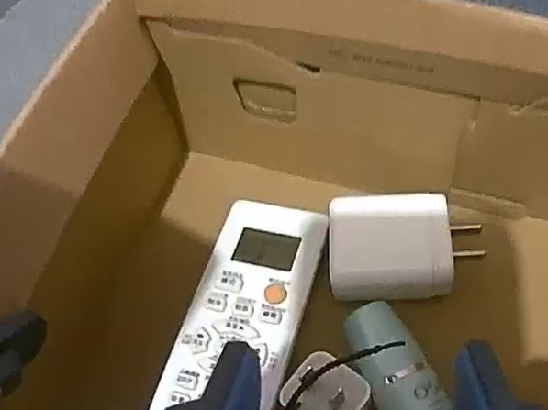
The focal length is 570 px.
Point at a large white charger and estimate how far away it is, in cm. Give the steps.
Position in the image: (389, 247)
Edge pixels: (329, 249), (451, 244)
Apparent size = √((451 - 329)² + (249 - 244)²) = 122 px
Physical size ≈ 5.0 cm
Depth = focal length × physical size / apparent size = 570 × 5.0 / 122 = 23.4 cm
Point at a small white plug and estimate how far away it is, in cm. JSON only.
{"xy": [332, 396], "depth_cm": 19.2}
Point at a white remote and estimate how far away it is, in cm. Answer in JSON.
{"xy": [247, 300], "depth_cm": 22.6}
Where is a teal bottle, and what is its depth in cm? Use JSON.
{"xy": [417, 405], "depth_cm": 19.5}
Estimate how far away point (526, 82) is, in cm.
19.0
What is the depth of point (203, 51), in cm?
22.6
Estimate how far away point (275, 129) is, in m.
0.26
